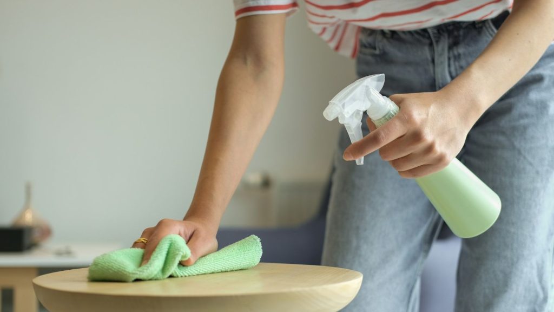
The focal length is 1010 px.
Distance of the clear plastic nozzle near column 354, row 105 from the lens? about 104.8 cm
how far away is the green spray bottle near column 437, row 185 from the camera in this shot about 111.2 cm
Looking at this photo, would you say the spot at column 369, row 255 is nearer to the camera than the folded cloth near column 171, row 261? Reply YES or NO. NO
